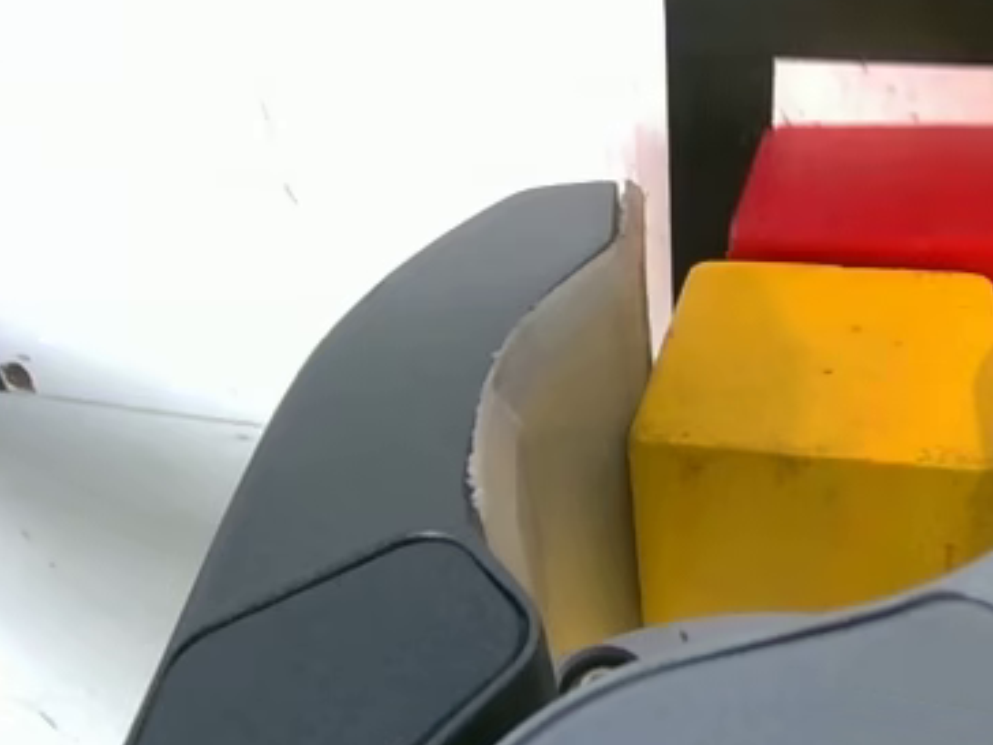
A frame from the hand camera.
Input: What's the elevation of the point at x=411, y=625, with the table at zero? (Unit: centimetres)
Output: 12.7cm
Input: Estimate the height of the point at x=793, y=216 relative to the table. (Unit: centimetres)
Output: 3.9cm
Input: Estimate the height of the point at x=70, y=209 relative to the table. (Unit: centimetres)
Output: 0.0cm
